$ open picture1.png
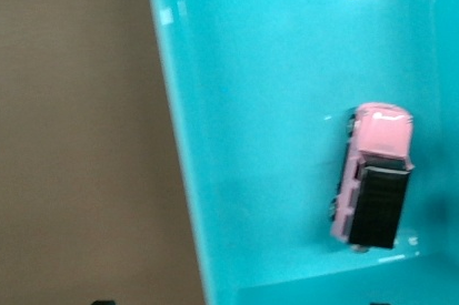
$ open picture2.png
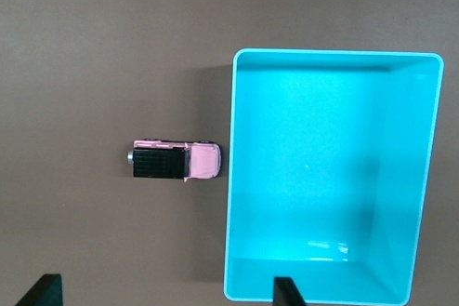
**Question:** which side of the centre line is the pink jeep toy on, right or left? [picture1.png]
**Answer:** Right.

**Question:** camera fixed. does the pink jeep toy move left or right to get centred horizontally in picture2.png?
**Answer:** Right.

